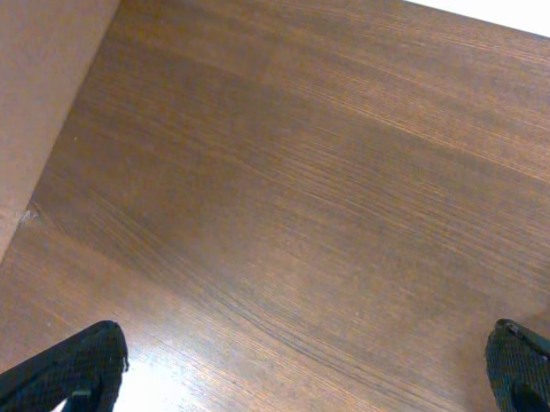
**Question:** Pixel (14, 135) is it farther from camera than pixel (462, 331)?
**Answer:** Yes

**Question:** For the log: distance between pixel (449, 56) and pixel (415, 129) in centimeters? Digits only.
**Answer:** 9.2

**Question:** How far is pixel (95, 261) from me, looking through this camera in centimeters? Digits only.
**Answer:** 49.6

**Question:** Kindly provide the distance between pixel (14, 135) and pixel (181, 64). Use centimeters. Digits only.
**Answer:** 22.7

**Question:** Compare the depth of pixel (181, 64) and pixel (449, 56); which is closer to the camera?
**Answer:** pixel (449, 56)

